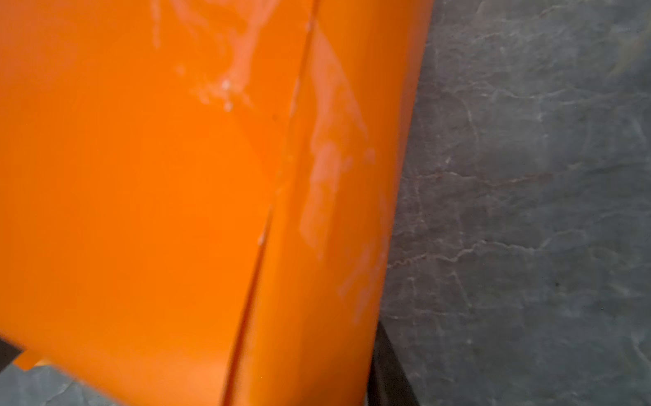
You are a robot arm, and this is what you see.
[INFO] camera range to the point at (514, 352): 97 millimeters
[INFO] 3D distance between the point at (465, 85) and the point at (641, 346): 98 millimeters
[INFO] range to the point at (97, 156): 56 millimeters
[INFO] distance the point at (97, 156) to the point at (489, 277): 117 millimeters
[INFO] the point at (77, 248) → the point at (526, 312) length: 128 millimeters
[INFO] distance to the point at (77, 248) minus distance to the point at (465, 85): -40 millimeters
